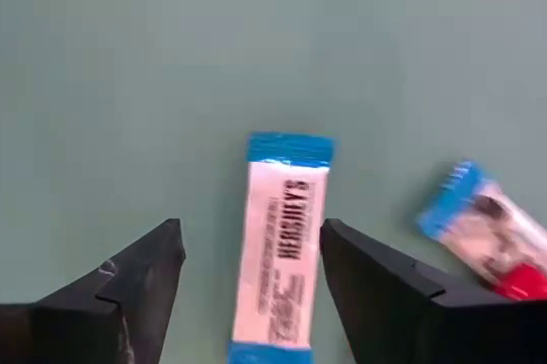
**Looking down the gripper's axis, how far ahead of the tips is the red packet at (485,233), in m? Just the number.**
0.018

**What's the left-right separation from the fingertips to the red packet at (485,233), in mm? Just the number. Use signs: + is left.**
-92

